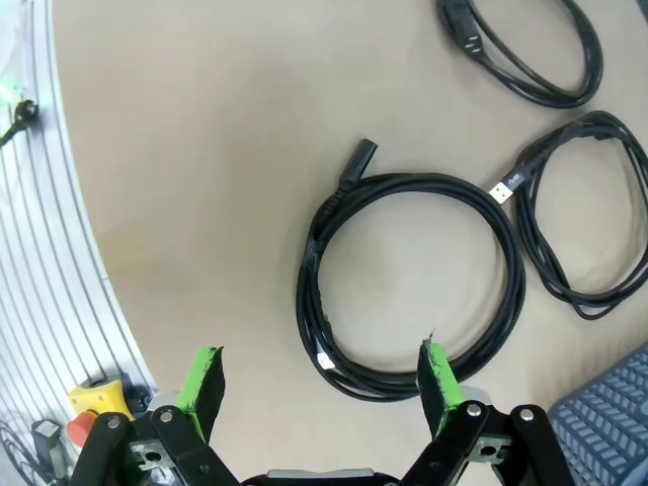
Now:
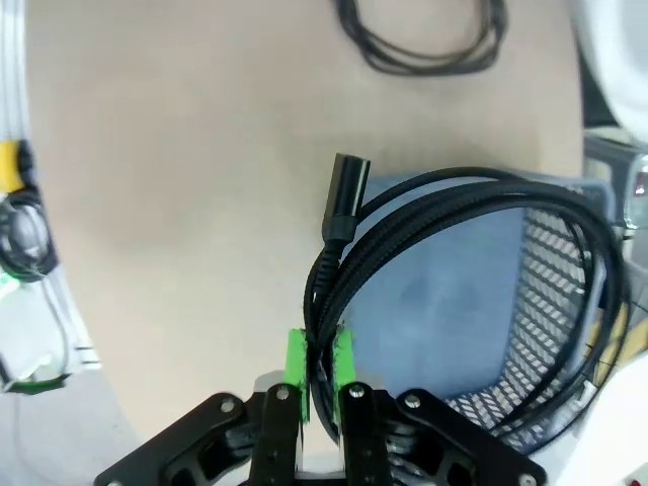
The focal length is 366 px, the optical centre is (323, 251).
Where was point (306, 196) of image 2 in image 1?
hidden
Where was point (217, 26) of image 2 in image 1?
[422, 287]
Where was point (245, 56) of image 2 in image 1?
[460, 317]
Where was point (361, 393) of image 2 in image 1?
on the gripper
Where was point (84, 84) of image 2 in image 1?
[251, 373]
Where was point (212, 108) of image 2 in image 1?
hidden
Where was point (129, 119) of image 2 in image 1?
[329, 408]
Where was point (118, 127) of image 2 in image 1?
[317, 416]
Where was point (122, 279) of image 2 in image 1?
out of view
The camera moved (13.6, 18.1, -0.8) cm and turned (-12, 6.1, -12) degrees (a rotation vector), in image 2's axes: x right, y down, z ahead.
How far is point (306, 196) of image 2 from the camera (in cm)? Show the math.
Match in image 1: hidden, so can't triangulate
Depth by eye: about 33.1 cm
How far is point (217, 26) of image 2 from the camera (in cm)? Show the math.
Match in image 1: (422, 287)
Lens distortion: too large to triangulate
Depth by eye: about 27.2 cm
